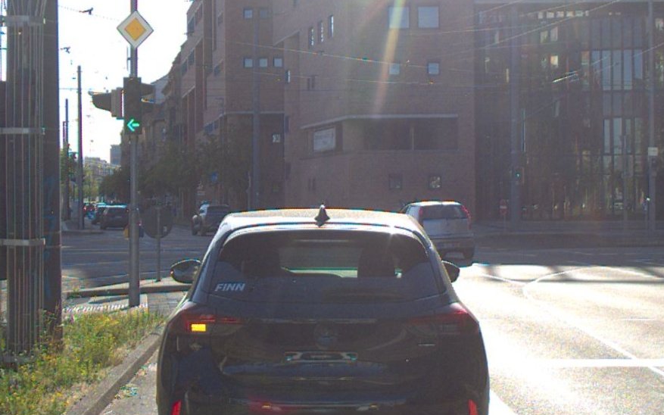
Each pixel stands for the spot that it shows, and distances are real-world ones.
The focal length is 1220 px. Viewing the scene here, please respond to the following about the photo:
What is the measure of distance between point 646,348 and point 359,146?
209ft

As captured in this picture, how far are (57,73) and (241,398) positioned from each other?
5.92 m

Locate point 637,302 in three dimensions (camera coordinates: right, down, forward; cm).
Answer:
(465, 138, 1856)

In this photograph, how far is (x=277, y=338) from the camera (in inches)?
228

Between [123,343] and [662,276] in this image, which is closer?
[123,343]

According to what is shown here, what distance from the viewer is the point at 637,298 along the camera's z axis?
63.8ft

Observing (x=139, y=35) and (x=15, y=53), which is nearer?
(x=15, y=53)

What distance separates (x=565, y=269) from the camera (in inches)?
1058

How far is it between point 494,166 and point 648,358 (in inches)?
2484

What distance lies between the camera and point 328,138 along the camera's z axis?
3146 inches

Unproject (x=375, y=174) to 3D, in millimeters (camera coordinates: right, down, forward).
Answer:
(2639, -1934, 74764)

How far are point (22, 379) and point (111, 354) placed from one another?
6.52 feet

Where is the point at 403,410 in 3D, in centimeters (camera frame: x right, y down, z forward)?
(35, 93, 586)

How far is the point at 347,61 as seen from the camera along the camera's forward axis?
74716 mm

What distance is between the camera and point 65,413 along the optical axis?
797cm

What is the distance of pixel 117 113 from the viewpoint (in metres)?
18.0

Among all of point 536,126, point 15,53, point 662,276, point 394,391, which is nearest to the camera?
point 394,391

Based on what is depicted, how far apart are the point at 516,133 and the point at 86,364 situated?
57755 millimetres

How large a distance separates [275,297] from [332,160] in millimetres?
72648

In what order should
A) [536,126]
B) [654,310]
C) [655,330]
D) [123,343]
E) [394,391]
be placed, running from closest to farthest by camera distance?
[394,391] < [123,343] < [655,330] < [654,310] < [536,126]

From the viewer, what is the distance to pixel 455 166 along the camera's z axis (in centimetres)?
7460

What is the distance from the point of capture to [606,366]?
11.5 m

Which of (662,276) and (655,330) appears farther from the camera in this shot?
(662,276)
